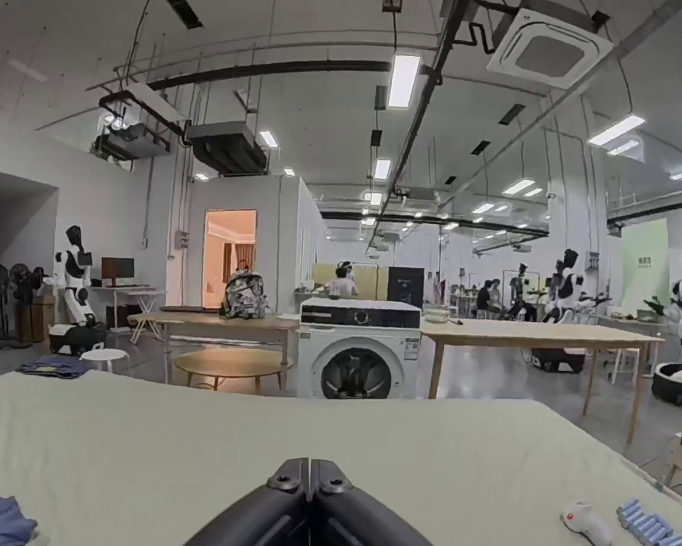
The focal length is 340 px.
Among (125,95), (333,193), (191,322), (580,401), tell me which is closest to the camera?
(191,322)

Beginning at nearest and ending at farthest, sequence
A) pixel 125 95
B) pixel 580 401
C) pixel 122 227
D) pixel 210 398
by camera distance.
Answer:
1. pixel 210 398
2. pixel 580 401
3. pixel 125 95
4. pixel 122 227

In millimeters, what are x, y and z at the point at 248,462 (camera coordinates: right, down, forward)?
(-194, 402, 621)

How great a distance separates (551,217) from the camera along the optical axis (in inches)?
245.68

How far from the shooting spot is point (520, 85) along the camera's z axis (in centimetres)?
582.8

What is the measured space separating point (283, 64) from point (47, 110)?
20.345ft

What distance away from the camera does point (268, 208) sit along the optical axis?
6668mm

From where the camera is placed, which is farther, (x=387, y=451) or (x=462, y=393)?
(x=462, y=393)

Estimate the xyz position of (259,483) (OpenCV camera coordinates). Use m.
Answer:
(-0.153, 0.404, 0.549)

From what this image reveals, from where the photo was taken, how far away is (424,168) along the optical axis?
374.69 inches

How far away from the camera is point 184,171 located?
630.1cm

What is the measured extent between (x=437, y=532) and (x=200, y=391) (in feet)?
2.999

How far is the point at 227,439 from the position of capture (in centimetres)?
71.4

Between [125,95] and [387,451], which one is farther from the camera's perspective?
[125,95]

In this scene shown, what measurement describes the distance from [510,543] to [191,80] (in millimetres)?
5135

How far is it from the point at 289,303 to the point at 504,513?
20.631ft

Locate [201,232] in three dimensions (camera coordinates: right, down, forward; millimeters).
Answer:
(-2883, -893, 6615)

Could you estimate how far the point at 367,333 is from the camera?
157.7 cm

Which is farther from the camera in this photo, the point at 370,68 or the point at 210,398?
the point at 370,68

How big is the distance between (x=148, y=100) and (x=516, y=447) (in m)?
5.168

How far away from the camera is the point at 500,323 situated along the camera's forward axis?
6.844ft

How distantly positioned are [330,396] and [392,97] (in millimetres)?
3988

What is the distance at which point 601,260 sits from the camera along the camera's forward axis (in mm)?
5442
